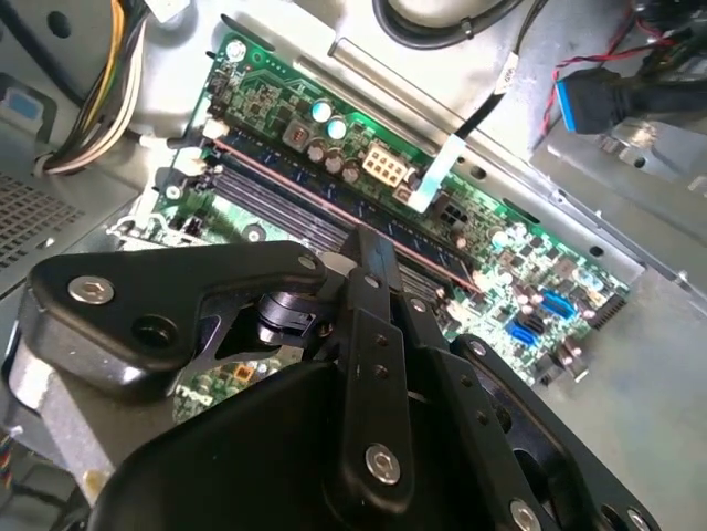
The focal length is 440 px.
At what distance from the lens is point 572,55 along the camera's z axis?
198 millimetres

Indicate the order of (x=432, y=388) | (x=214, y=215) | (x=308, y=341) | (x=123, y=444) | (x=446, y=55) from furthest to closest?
(x=214, y=215)
(x=446, y=55)
(x=308, y=341)
(x=432, y=388)
(x=123, y=444)

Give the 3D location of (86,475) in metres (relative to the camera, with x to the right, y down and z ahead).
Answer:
(-0.037, 0.029, 0.061)

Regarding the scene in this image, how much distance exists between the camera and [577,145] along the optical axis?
18.5 centimetres

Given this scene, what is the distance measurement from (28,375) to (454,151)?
168 mm

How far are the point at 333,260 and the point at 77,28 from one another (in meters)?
0.16

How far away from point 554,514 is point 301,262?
7.6 centimetres

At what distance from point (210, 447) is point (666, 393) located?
0.22 metres

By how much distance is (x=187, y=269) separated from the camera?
0.09 meters

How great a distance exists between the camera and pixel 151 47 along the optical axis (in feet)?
0.63

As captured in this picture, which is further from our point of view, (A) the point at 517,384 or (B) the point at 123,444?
(A) the point at 517,384

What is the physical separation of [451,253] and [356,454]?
16.6 centimetres

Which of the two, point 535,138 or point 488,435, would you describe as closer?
point 488,435

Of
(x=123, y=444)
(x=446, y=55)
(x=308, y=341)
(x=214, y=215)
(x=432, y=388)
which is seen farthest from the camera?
(x=214, y=215)

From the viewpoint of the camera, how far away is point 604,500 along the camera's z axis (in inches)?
3.12

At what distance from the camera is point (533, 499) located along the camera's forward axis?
6.8 centimetres

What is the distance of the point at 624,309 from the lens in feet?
0.80

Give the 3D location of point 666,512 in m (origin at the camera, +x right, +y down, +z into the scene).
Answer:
(0.131, 0.103, 0.181)

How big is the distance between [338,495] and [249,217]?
0.18 m

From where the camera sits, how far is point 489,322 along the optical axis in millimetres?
251

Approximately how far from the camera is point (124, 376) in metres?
0.06

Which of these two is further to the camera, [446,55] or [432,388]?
[446,55]

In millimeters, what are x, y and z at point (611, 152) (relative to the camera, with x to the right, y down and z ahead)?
(97, -42, 162)
